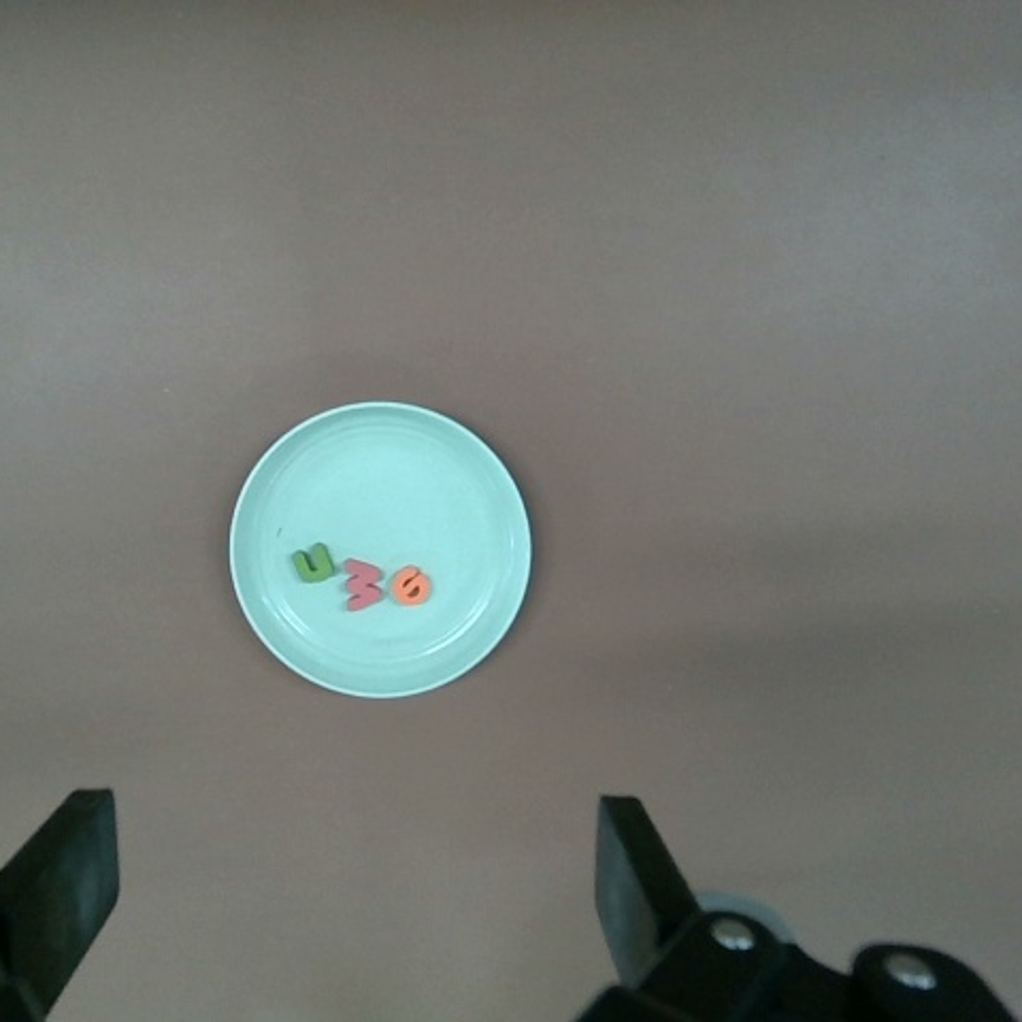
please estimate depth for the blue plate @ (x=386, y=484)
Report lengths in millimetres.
556 millimetres.
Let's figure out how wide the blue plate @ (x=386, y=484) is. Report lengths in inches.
It's about 7.8 inches across.
